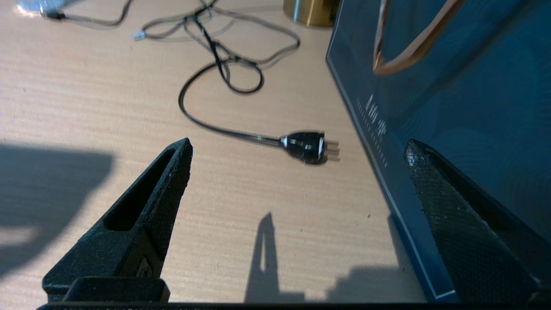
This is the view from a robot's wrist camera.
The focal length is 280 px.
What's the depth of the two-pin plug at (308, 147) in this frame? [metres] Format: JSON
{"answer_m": 0.278}

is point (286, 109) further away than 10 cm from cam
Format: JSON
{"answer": true}

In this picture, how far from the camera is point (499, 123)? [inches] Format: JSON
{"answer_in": 5.9}

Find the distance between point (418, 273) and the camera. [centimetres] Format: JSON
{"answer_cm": 22.4}

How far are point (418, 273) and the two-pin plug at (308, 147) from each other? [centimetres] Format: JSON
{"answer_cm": 14.4}

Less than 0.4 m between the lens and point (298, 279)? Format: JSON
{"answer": true}

